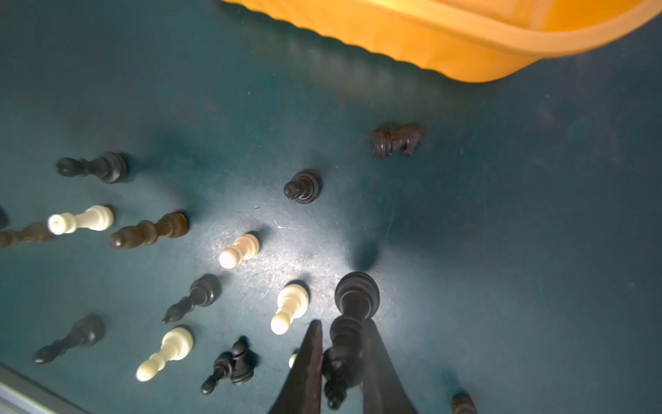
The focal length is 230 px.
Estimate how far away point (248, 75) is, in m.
0.157
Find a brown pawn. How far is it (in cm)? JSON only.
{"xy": [132, 236], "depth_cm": 13.5}
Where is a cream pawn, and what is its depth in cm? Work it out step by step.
Pixel: (293, 296)
Opposite edges: (284, 332), (297, 284)
Apparent size = sqrt((297 - 284)^2 + (332 - 284)^2) = 50 px
True size ≈ 3.1 cm
Distance from the camera = focal length * true size / apparent size = 230 * 3.1 / 50 = 14.3 cm
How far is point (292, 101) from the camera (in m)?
0.156
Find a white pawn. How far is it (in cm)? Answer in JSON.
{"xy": [178, 339], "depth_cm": 17.2}
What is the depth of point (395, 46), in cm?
12.2
